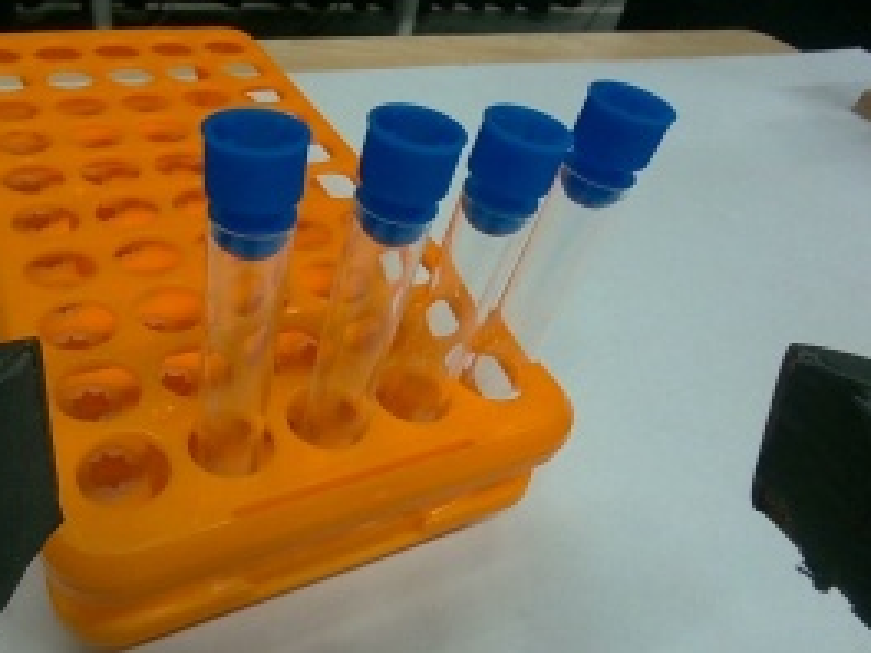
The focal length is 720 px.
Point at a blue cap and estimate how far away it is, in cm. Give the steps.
Position in the image: (417, 140)
Edges: (376, 238), (425, 108)
Size in pixels = sqrt((425 - 376)^2 + (238 - 108)^2) = 139 px
True size ≈ 2.2 cm
Depth = focal length * true size / size in pixels = 720 * 2.2 / 139 = 11.4 cm
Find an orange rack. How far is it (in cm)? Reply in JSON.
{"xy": [183, 542], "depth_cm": 13.6}
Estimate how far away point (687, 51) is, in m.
0.601
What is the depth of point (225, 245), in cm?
11.1
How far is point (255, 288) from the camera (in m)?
0.117
